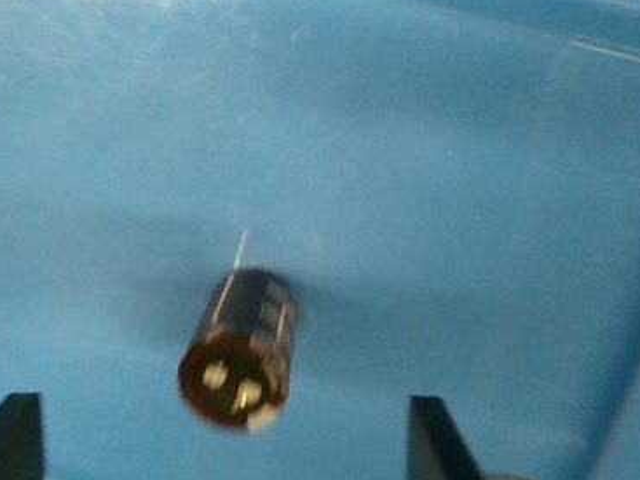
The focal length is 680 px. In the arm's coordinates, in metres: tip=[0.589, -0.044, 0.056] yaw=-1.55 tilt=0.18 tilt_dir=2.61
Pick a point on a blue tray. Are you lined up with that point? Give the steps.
Blue tray: at (543, 124)
Spot straight below the gripper: (233, 405)
Gap right in the image ≈ 0.087 m
Gap up in the image ≈ 0.067 m
Image right, in the arm's axes = (cos(yaw), sin(yaw)) = (cos(-1.55), sin(-1.55)) = (0.021, -1.000)
Image up, in the arm's axes = (-sin(yaw), cos(yaw)) = (1.000, 0.021)
Move = gap right * image right + gap up * image up = 0.087 * (0.021, -1.000) + 0.067 * (1.000, 0.021) = (0.069, -0.086) m
Goal = tip + move = (0.589, -0.044) + (0.069, -0.086) = (0.658, -0.130) m
Length of the move = sqrt(0.069^2 + (-0.086)^2) = 0.110 m
Lined up (within 0.02 m)? 0.110 >= 0.02, so no
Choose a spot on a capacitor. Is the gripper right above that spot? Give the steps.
Capacitor: at (241, 348)
Spot straight below the gripper: (233, 405)
Gap right in the image ≈ 0.002 m
Gap up in the image ≈ 0.016 m
Image right, in the arm's axes = (cos(yaw), sin(yaw)) = (cos(-1.55), sin(-1.55)) = (0.021, -1.000)
Image up, in the arm's axes = (-sin(yaw), cos(yaw)) = (1.000, 0.021)
Move = gap right * image right + gap up * image up = 0.002 * (0.021, -1.000) + 0.016 * (1.000, 0.021) = (0.016, -0.002) m
Goal = tip + move = (0.589, -0.044) + (0.016, -0.002) = (0.605, -0.046) m
Length of the move = sqrt(0.016^2 + (-0.002)^2) = 0.016 m
Lined up (within 0.02 m)? 0.016 < 0.02, so yes
